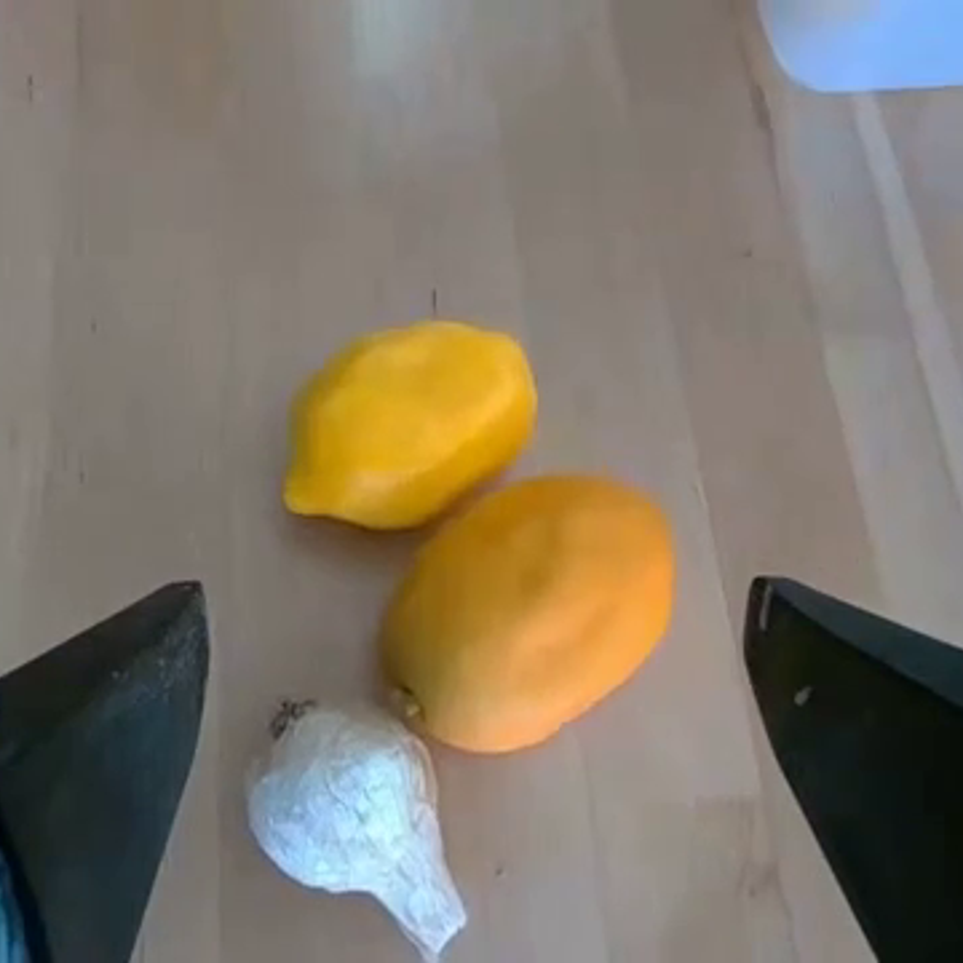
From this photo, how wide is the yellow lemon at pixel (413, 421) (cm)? 6.3 centimeters
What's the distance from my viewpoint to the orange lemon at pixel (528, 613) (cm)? 18.4 centimeters
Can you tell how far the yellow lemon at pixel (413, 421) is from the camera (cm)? 20.7 centimeters
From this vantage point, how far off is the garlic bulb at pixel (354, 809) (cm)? 18.1 centimeters
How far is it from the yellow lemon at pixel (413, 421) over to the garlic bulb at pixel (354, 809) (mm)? 87 millimeters
